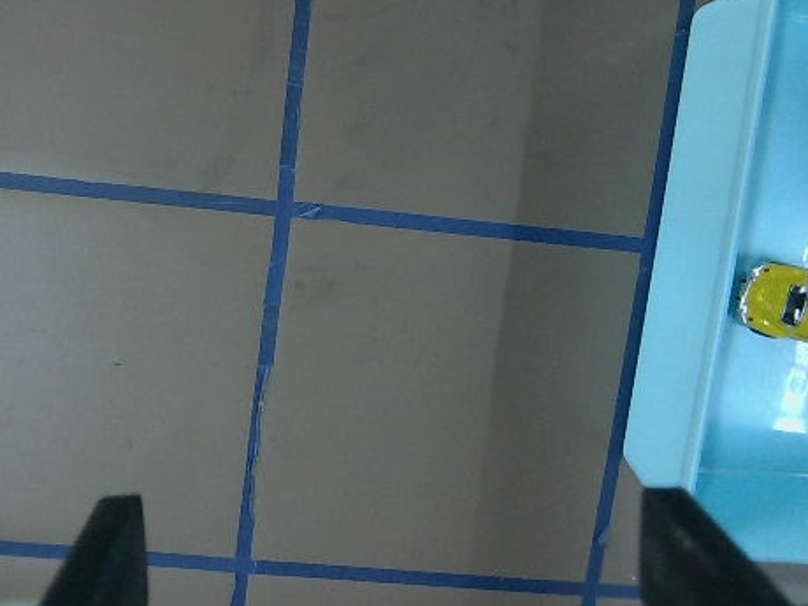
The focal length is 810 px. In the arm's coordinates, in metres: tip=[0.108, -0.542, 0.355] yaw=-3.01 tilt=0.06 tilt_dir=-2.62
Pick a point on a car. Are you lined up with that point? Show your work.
Car: pixel (786, 301)
Where the gripper would land: (317, 266)
Gap right in the picture ≈ 0.290 m
Gap up in the picture ≈ -0.025 m
Picture right, in the arm's axes = (cos(yaw), sin(yaw)) = (cos(-3.01), sin(-3.01)) = (-0.991, -0.131)
Picture up, in the arm's axes = (-sin(yaw), cos(yaw)) = (0.131, -0.991)
Move = gap right · picture right + gap up · picture up = 0.290 · (-0.991, -0.131) + (-0.025) · (0.131, -0.991) = (-0.291, -0.013) m
Target = tip + move = (0.108, -0.542) + (-0.291, -0.013) = (-0.183, -0.555) m
Length of the move = √((-0.291)² + (-0.013)²) = 0.291 m
Lined up (within 0.02 m)? 0.291 ≥ 0.02, so no
